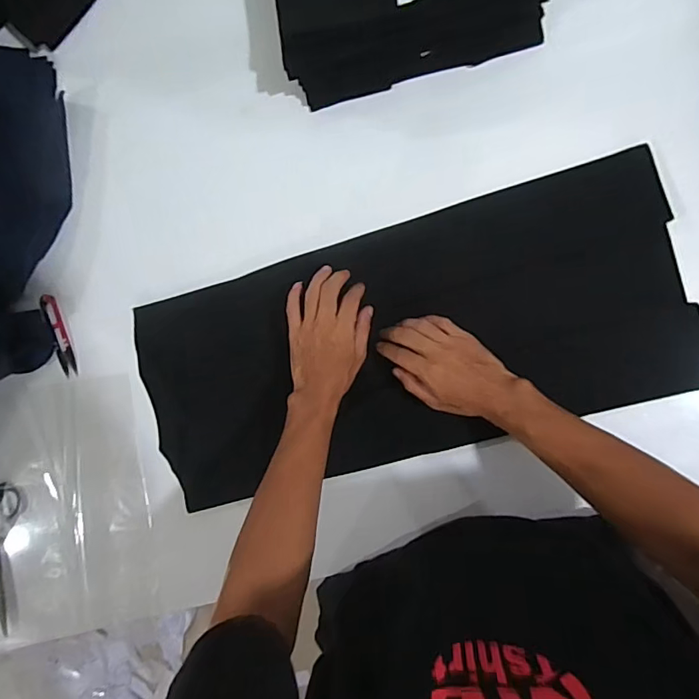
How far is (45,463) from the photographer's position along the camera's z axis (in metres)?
0.69

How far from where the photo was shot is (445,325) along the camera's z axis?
1.893 feet

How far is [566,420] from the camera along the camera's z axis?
1.638ft

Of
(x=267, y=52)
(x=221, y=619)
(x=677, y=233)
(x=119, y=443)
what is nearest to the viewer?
(x=221, y=619)

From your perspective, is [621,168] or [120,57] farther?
[120,57]

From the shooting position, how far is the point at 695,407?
0.60 metres

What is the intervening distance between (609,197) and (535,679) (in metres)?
0.52

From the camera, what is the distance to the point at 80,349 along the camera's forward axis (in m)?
0.69

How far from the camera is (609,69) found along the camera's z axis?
574mm

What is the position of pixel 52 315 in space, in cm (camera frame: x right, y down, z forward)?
(-42.3, -4.9, 69.3)

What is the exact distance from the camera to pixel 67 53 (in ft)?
2.23

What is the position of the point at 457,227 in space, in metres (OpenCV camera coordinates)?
(0.145, -0.162, 0.649)

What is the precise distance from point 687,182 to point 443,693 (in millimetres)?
595

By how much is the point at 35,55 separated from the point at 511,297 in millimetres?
737

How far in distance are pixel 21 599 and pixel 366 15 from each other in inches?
36.03

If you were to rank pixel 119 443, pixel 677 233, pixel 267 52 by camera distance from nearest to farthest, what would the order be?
pixel 677 233, pixel 267 52, pixel 119 443

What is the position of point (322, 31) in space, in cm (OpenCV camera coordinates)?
(-3.2, -37.3, 57.1)

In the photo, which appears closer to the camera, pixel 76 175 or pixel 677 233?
pixel 677 233

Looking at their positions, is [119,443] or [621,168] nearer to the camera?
[621,168]

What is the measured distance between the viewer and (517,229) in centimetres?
63.2

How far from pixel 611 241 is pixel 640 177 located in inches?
2.99

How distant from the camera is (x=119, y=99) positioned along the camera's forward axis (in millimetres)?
662

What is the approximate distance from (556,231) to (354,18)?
35.1 cm
